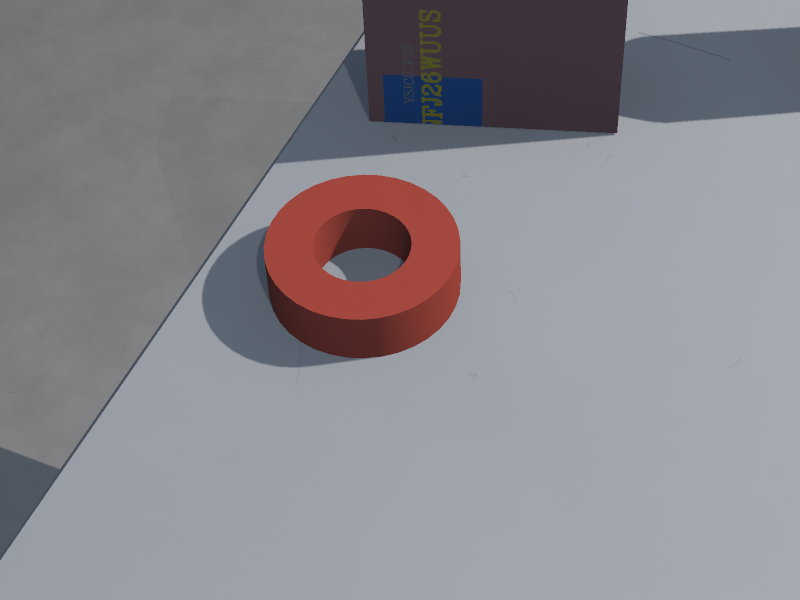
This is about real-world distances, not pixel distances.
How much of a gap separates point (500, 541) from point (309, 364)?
89 mm

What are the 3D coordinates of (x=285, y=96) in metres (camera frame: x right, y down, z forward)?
(-0.127, -0.226, 1.977)

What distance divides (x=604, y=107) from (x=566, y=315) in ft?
0.284

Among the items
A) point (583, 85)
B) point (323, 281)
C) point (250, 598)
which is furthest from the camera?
point (583, 85)

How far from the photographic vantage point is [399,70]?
61.8cm

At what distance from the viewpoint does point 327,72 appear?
2001 millimetres

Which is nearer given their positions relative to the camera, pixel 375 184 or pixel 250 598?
pixel 250 598

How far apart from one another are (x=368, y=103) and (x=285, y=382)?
12.1 cm

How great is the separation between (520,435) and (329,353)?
0.068m

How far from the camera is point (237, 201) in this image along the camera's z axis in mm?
1873

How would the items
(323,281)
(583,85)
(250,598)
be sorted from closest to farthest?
(250,598) < (323,281) < (583,85)

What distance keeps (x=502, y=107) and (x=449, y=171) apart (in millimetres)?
30

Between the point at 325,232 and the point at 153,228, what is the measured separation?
4.228 ft

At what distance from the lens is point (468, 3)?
59.3cm

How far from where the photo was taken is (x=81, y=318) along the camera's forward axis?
177.4 cm

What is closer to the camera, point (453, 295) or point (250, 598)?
point (250, 598)

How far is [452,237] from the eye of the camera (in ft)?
1.886

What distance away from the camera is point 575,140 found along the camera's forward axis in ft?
2.065

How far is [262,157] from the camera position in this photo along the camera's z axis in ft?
6.283

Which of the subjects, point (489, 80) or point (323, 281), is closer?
point (323, 281)

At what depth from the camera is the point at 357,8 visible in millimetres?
2072

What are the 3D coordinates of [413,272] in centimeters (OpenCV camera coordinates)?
(0.4, -0.9, 56.5)

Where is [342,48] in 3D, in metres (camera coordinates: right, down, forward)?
(-0.065, -0.286, 2.027)
